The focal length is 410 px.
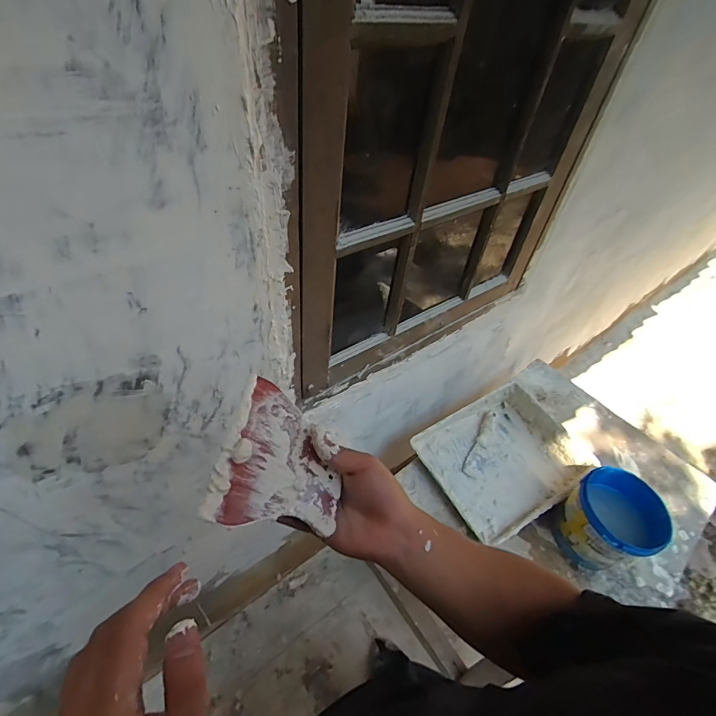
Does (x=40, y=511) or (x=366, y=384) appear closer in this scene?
(x=40, y=511)

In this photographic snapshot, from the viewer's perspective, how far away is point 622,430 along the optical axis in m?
1.126

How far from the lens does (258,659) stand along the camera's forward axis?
1127mm

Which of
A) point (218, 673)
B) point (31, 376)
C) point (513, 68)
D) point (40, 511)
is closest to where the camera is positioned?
point (31, 376)

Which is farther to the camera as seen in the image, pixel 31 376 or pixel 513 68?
pixel 513 68

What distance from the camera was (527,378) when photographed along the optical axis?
3.910 feet

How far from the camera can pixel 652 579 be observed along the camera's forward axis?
871 mm

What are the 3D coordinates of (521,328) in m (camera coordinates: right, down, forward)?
(0.469, -0.086, 1.167)

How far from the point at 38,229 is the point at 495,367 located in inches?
46.06

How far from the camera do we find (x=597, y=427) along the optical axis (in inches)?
43.87

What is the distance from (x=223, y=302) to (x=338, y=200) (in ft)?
0.585

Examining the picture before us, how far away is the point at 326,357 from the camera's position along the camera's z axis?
666 mm

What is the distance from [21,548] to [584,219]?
126.1cm

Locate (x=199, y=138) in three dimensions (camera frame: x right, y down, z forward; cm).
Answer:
(-13.2, -18.2, 33.6)

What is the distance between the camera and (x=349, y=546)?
0.320m

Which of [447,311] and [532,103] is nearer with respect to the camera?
[532,103]

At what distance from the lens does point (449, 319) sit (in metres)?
0.856

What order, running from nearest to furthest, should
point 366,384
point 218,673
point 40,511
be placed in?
point 40,511
point 366,384
point 218,673

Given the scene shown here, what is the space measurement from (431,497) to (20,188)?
0.854 meters

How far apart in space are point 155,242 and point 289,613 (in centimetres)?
117.5

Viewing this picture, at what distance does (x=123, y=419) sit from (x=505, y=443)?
0.835 m

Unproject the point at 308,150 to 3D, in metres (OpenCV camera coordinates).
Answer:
(-0.050, -0.212, 0.414)

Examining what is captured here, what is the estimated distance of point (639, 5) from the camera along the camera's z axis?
62.8 centimetres
